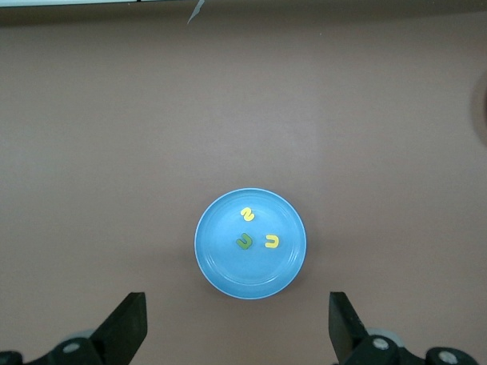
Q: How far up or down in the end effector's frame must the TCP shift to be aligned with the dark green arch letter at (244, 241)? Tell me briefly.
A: Move the gripper 82 millimeters down.
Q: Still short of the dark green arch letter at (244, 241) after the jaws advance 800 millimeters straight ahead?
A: no
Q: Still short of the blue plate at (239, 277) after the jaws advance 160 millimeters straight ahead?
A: yes
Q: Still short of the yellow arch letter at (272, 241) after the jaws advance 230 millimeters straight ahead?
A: yes
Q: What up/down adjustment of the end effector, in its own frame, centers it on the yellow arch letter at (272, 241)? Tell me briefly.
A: The gripper should go 82 millimeters down.
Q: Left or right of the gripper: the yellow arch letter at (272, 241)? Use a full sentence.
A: The yellow arch letter at (272, 241) lies to the gripper's right.
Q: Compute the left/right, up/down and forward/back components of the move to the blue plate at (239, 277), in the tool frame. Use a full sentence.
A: The gripper should go 25 millimeters left, 148 millimeters down and 389 millimeters forward.
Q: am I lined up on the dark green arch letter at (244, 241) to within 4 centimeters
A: no
